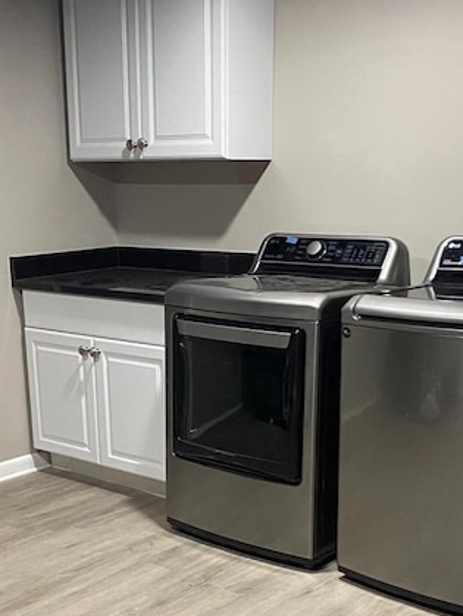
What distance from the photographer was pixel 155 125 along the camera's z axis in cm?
404

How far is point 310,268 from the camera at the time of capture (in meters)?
3.74

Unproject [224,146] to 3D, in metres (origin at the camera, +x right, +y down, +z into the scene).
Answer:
(-0.03, -0.63, 3.85)

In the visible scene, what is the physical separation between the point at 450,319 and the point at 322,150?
1.40 m

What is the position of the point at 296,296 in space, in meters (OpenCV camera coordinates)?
(0.21, -0.04, 3.11)

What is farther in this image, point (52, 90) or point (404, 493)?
point (52, 90)

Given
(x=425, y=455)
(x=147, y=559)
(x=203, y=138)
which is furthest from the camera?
(x=203, y=138)

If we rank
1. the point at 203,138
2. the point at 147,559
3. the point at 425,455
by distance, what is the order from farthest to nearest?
the point at 203,138 > the point at 147,559 > the point at 425,455

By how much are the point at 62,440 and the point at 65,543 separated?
0.81 m

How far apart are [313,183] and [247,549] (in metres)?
1.52

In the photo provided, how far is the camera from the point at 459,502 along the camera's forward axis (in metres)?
2.74

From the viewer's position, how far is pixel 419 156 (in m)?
3.63

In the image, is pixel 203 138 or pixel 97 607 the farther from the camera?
pixel 203 138

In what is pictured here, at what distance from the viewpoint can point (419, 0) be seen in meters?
3.59

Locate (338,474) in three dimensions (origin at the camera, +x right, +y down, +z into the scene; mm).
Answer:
(351, 543, 3086)

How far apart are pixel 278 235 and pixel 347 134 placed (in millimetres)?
473

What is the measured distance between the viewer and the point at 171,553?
3349mm

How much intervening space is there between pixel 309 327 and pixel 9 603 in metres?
1.30

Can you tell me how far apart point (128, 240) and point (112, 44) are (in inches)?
36.9

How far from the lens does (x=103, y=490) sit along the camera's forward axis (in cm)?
407

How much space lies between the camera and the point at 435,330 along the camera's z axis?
8.96ft

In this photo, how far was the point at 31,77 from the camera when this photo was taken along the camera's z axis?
428 cm

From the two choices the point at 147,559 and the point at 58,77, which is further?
the point at 58,77
